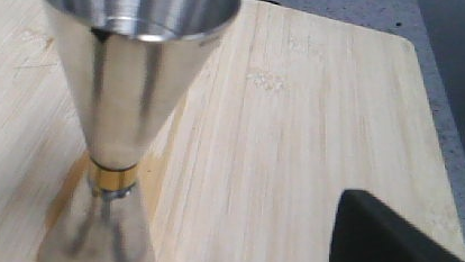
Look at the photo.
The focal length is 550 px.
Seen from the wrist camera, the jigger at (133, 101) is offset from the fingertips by 0.7 cm to the left.
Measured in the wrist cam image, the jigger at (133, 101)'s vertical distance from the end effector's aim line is 2.0 cm up.
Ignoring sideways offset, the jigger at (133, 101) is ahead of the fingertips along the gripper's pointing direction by 1.9 cm.
